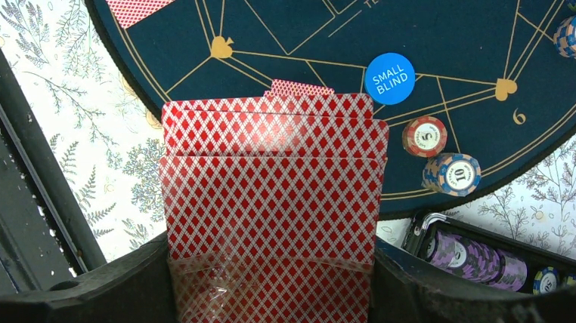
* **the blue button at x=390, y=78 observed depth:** 12.7 inches.
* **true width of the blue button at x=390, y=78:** 2.0 inches.
